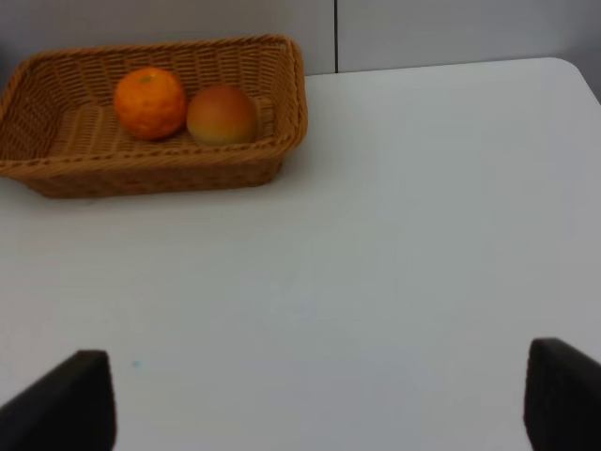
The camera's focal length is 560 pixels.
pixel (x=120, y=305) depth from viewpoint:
47 cm
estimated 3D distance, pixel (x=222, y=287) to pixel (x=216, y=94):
20 cm
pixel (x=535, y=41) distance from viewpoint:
66 cm
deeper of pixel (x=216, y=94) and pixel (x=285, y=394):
pixel (x=216, y=94)
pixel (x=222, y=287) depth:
47 cm
